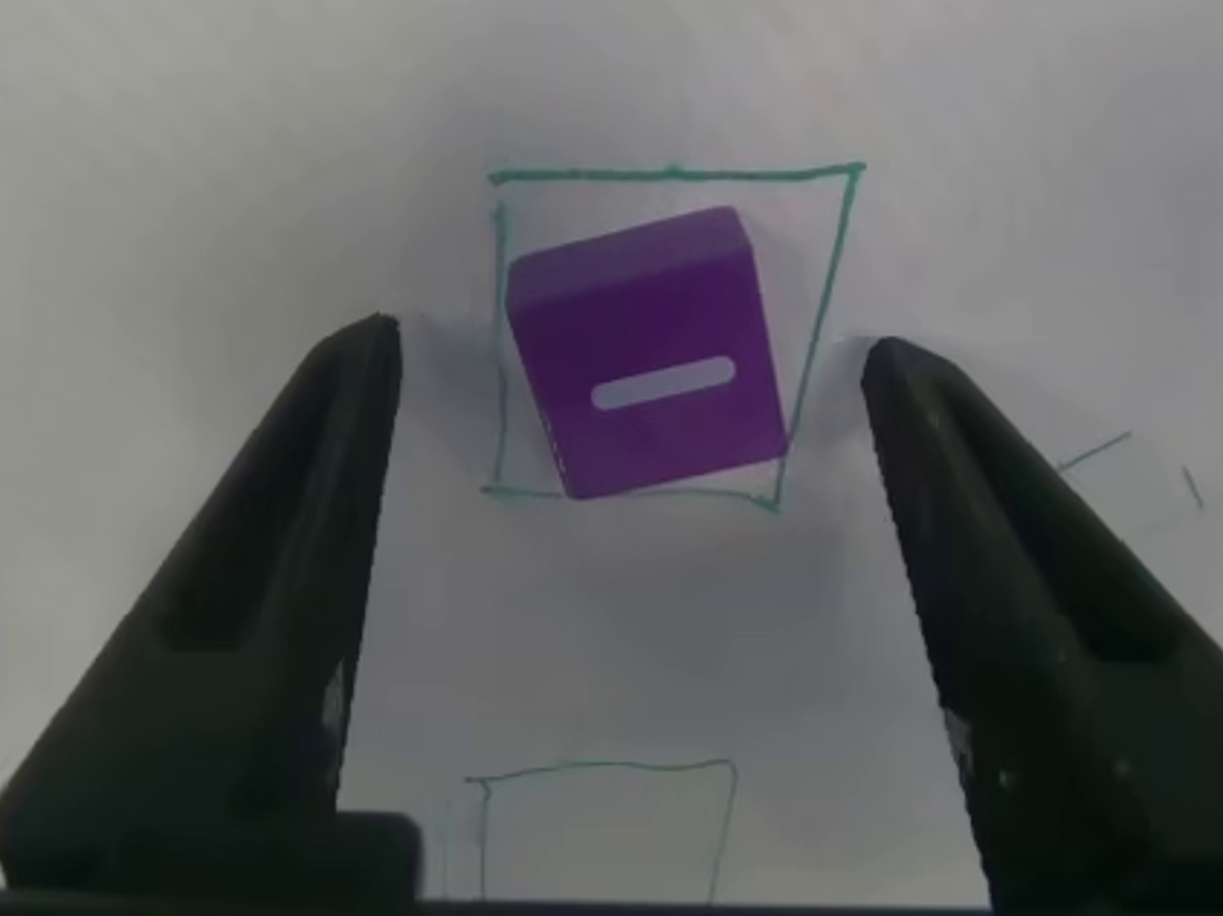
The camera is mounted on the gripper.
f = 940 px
The width of the purple block is 3 centimeters.
Straight-line distance, the purple block located at (633, 302) to the green drawn square located at (670, 175): 2 centimeters.
The range from the camera to the purple block is 11 centimeters.
